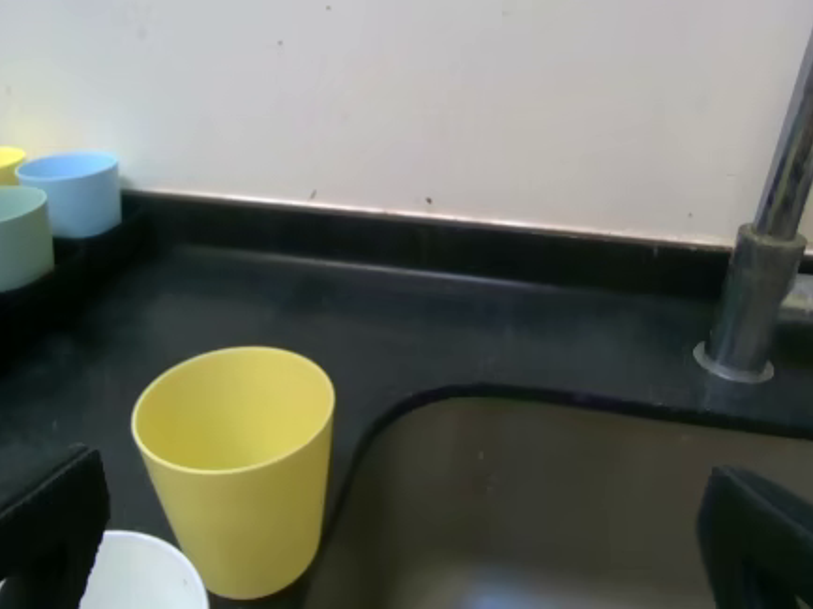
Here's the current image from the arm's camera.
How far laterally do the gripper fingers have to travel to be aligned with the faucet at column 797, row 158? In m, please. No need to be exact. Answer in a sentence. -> The left-right offset of the faucet at column 797, row 158 with respect to the end effector is 0.21 m to the right.
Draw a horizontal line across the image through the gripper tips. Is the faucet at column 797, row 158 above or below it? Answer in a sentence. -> The faucet at column 797, row 158 appears above the gripper tips in the image.
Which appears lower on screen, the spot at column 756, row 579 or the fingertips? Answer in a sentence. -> The spot at column 756, row 579 is lower in the photo.
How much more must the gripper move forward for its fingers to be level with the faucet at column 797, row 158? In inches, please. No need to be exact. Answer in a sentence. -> The faucet at column 797, row 158 lies ahead of the gripper tips, along the gripper axis, by 10 in.
